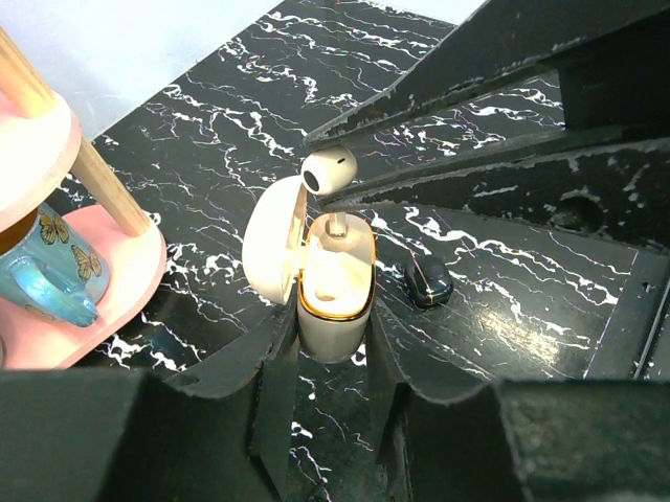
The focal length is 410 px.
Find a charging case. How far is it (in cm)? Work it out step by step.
Location: (333, 269)
Opposite edges: (247, 227), (370, 311)
Apparent size = √((370 - 247)² + (311 - 227)²) = 149 px
Physical size ≈ 4.3 cm
Distance = focal length × physical size / apparent size = 410 × 4.3 / 149 = 11.8 cm
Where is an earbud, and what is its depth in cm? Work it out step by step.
Location: (329, 169)
Opposite edges: (302, 178), (356, 163)
Apparent size = √((356 - 302)² + (178 - 163)²) = 56 px
Physical size ≈ 1.8 cm
Distance = focal length × physical size / apparent size = 410 × 1.8 / 56 = 13.2 cm
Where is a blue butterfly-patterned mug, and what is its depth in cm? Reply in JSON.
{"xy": [54, 276], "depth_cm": 34.8}
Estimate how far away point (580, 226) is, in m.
0.075
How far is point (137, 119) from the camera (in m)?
0.628
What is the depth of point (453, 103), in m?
0.087
